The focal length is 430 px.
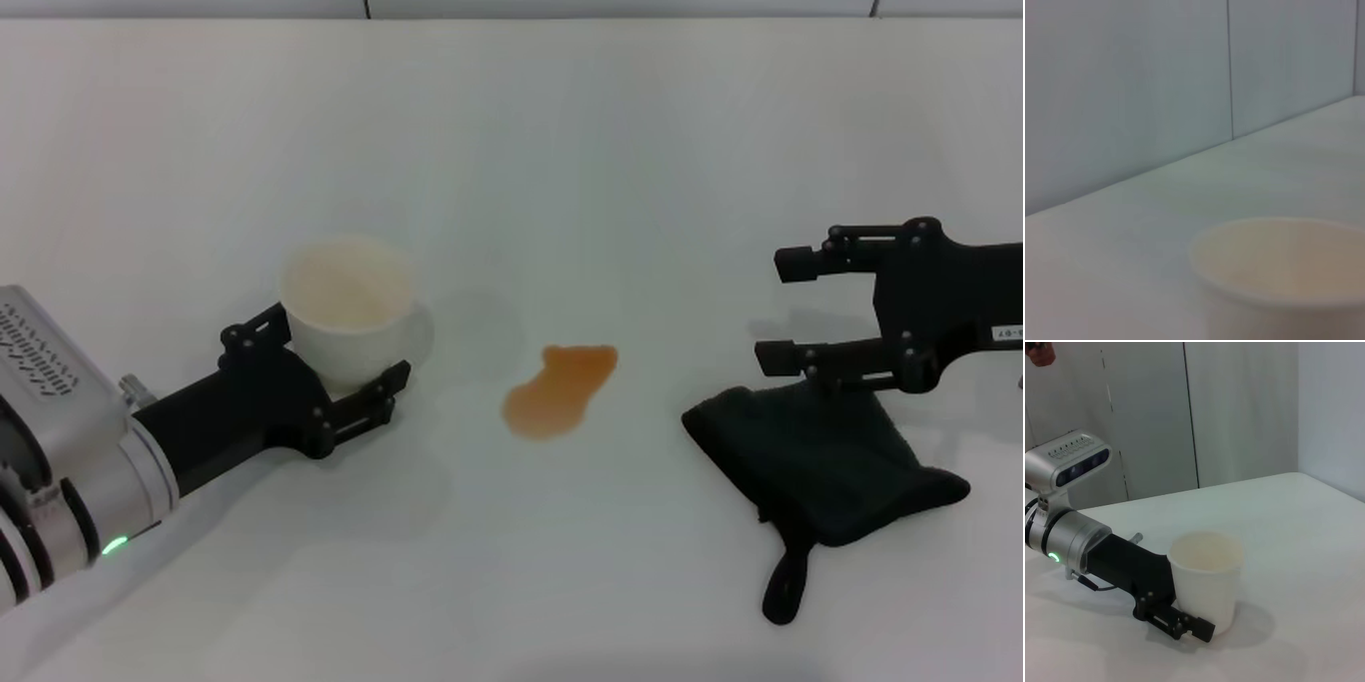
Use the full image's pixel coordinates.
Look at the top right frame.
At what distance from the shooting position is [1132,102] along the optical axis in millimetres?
504

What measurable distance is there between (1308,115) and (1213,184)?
14.10 inches

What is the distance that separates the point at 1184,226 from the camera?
0.38 m

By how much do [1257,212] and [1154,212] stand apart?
0.318 ft

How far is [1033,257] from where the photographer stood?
13.59 inches

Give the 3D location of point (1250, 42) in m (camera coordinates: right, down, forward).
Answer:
(0.080, -0.185, 0.634)

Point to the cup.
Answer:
[1299, 277]

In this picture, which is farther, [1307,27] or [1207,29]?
[1307,27]

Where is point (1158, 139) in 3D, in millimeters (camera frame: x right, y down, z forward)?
(-46, -39, 542)

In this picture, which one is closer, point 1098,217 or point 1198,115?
point 1098,217

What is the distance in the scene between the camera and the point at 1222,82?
0.60 metres

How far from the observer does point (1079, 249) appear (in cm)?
35.4

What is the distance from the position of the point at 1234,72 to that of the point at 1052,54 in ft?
0.92

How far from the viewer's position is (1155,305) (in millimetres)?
277

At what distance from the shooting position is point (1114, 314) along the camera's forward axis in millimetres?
271

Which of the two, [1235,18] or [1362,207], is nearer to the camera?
[1362,207]

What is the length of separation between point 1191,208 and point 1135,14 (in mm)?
232

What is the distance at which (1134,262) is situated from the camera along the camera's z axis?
32.9 cm
